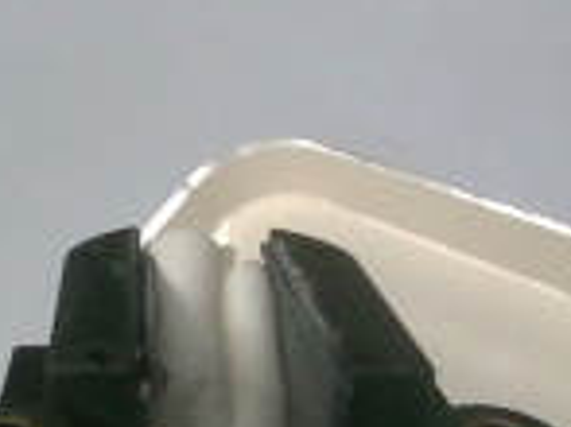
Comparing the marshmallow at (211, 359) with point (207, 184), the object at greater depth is point (207, 184).
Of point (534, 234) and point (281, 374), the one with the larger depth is point (534, 234).
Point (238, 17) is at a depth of 34.7 cm.
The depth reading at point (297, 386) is 8.9 cm.
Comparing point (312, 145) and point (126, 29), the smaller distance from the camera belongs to point (312, 145).
